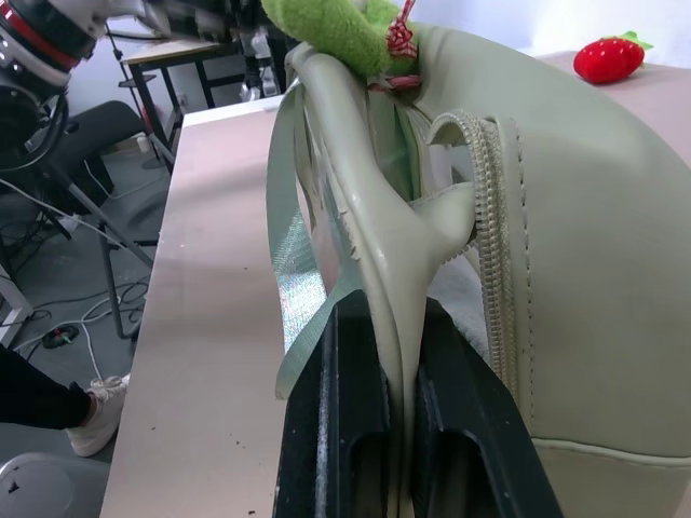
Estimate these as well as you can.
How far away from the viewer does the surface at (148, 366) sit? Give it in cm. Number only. 26.3
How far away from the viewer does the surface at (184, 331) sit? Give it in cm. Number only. 28.7
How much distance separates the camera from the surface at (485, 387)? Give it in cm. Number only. 6.0
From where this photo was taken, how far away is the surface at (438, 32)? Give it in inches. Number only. 5.7
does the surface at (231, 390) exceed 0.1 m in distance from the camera yes
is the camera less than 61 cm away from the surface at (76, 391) no
